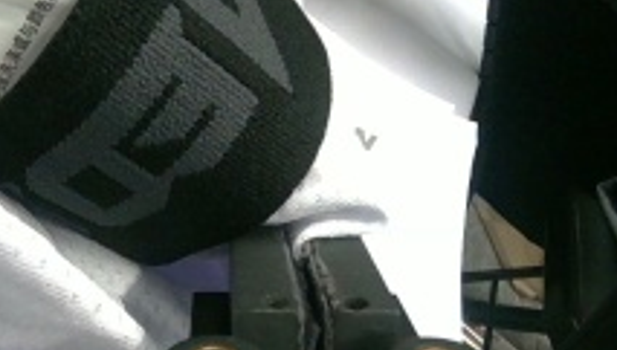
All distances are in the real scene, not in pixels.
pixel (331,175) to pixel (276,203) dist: 0.020 meters
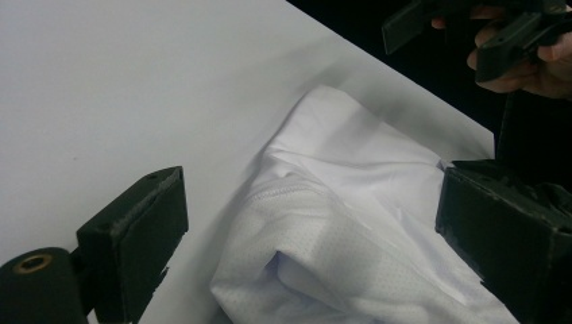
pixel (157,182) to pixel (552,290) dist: 0.095 meters
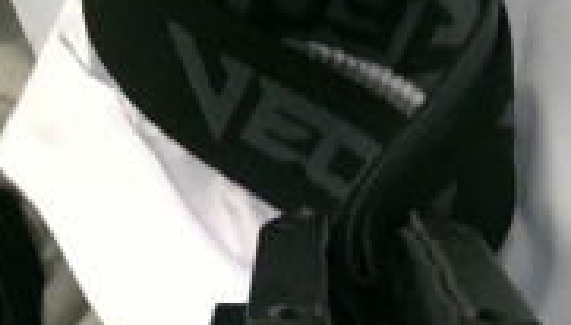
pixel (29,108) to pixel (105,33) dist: 0.091 meters
